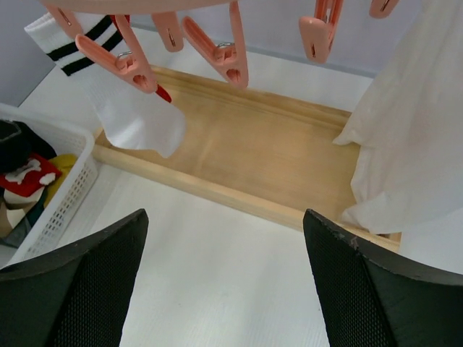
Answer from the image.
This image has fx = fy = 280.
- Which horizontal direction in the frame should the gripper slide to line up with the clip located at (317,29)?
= right
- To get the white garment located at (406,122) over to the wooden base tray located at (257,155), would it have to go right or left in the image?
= left
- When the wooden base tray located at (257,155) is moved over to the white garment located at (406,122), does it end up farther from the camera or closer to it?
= closer
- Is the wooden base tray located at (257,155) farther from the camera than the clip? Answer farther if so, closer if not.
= farther
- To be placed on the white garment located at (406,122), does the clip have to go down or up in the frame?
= down
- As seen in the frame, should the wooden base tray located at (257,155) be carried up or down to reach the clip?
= up
